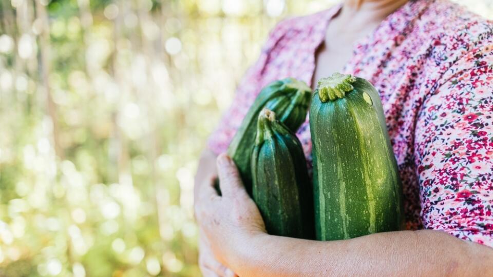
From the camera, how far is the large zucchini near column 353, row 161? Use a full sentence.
The camera sees the large zucchini near column 353, row 161 at a depth of 0.650 m.
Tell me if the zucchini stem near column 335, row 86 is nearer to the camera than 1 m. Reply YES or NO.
YES
